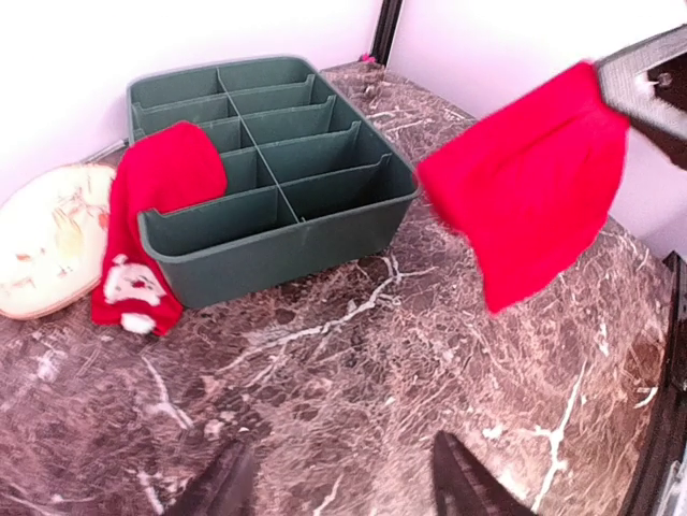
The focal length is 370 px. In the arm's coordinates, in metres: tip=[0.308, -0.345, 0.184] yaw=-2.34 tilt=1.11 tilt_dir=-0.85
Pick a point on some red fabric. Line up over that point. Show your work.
Red fabric: at (528, 183)
Going straight down, the gripper lands at: (302, 491)
Gap right in the picture ≈ 0.057 m
Gap up in the picture ≈ 0.069 m
Picture right, in the arm's axes = (cos(yaw), sin(yaw)) = (cos(-2.34), sin(-2.34)) = (-0.696, -0.718)
Picture up, in the arm's axes = (-sin(yaw), cos(yaw)) = (0.718, -0.696)
Move = gap right · picture right + gap up · picture up = 0.057 · (-0.696, -0.718) + 0.069 · (0.718, -0.696) = (0.010, -0.089) m
Goal = tip + move = (0.308, -0.345) + (0.010, -0.089) = (0.318, -0.434) m
Distance to move = √(0.010² + (-0.089)²) = 0.090 m
Lined up before the move (within 0.02 m)? 0.090 ≥ 0.02, so no
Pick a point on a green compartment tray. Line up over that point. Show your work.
Green compartment tray: at (320, 192)
Going straight down, the gripper lands at: (302, 491)
Gap right in the picture ≈ 0.004 m
Gap up in the picture ≈ 0.242 m
Picture right, in the arm's axes = (cos(yaw), sin(yaw)) = (cos(-2.34), sin(-2.34)) = (-0.696, -0.718)
Picture up, in the arm's axes = (-sin(yaw), cos(yaw)) = (0.718, -0.696)
Move = gap right · picture right + gap up · picture up = 0.004 · (-0.696, -0.718) + 0.242 · (0.718, -0.696) = (0.171, -0.171) m
Goal = tip + move = (0.308, -0.345) + (0.171, -0.171) = (0.479, -0.516) m
Distance to move = √(0.171² + (-0.171)²) = 0.242 m
Lined up before the move (within 0.02 m)? 0.242 ≥ 0.02, so no
